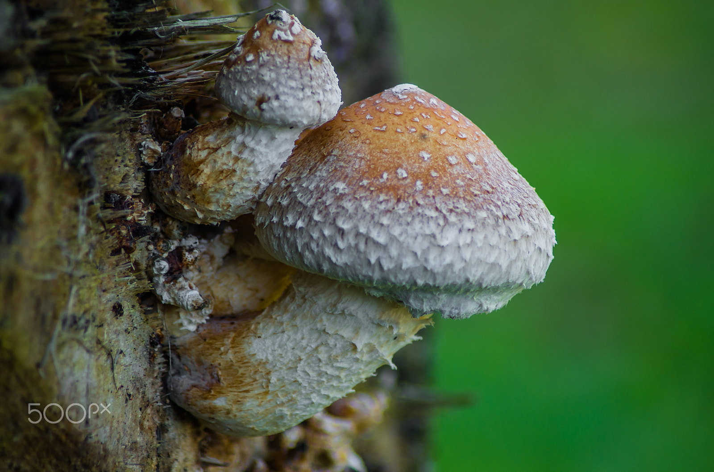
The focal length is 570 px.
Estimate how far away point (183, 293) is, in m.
0.146
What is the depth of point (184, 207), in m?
0.137
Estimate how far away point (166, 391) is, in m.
0.153
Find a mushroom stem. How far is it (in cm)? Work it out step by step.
Location: (287, 356)
Edges: (171, 396), (428, 317)
Span in pixels = √((428 − 171)² + (396 − 317)²) = 269 px
Actual span ≈ 7.2 cm
Depth = focal length × actual span / span in pixels = 570 × 7.2 / 269 = 15.3 cm
